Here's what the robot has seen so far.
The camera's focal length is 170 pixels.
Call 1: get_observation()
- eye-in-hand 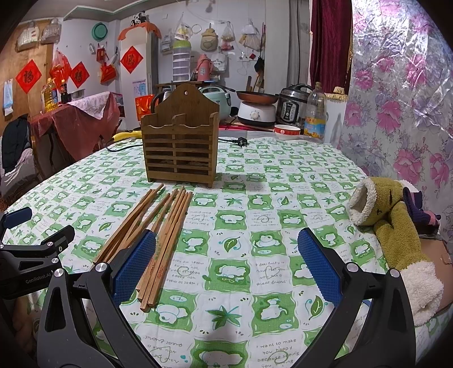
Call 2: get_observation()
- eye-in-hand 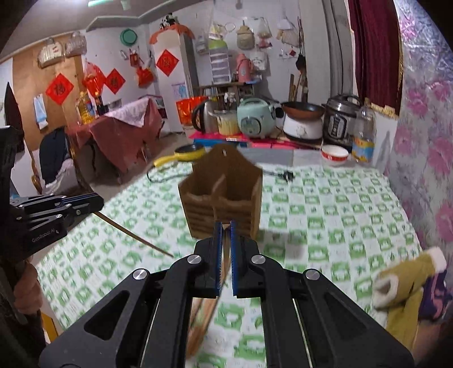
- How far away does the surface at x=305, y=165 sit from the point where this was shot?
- 642 mm
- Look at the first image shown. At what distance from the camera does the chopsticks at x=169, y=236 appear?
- 203 mm
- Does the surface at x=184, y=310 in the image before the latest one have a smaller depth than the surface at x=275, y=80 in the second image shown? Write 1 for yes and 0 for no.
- 1
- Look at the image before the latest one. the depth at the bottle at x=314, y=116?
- 688 mm
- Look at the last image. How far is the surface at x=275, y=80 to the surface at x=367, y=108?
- 1867 mm
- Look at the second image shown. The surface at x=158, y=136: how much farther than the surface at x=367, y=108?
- 2046 mm
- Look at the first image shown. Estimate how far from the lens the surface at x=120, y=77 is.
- 2149 mm
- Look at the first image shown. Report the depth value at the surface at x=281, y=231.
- 224 mm
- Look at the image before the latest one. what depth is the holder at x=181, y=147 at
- 307 mm
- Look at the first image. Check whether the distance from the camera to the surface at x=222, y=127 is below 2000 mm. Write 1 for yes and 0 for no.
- 1
